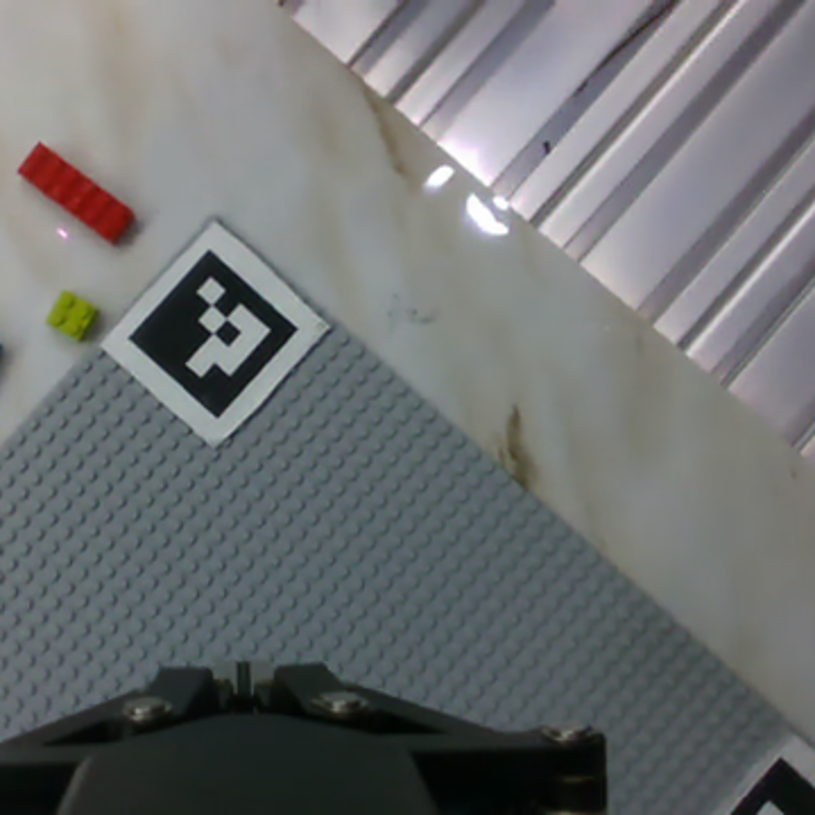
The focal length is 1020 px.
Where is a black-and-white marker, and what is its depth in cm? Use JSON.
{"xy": [218, 329], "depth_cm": 42.4}
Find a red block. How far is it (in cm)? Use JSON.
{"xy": [46, 170], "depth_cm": 42.1}
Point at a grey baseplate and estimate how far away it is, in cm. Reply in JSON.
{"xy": [333, 542], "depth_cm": 42.2}
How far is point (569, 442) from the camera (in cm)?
42.6
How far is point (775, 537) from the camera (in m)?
0.425
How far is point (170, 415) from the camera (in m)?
0.423
